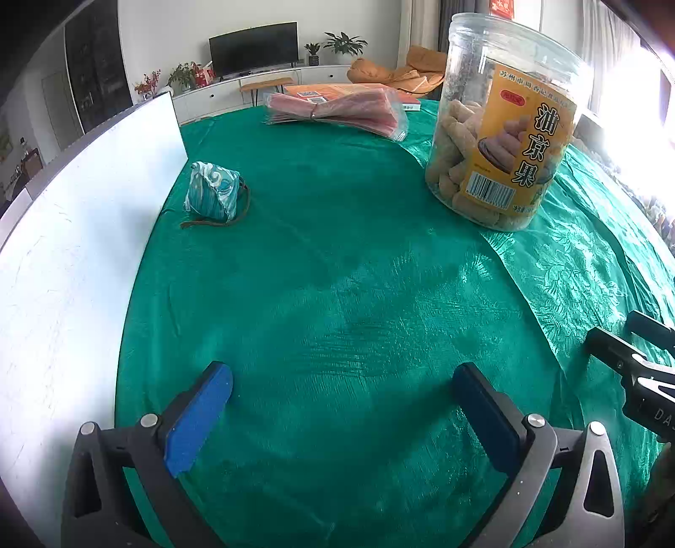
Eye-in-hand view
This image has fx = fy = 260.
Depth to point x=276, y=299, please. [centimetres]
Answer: Maybe 15.4 centimetres.
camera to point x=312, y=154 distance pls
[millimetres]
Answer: Around 268 millimetres.
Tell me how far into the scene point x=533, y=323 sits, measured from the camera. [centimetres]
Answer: About 14.3 centimetres.
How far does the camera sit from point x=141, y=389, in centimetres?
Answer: The depth is 11.4 centimetres.
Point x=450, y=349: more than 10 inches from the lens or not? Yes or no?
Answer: no
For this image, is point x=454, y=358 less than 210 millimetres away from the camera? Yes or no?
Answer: yes
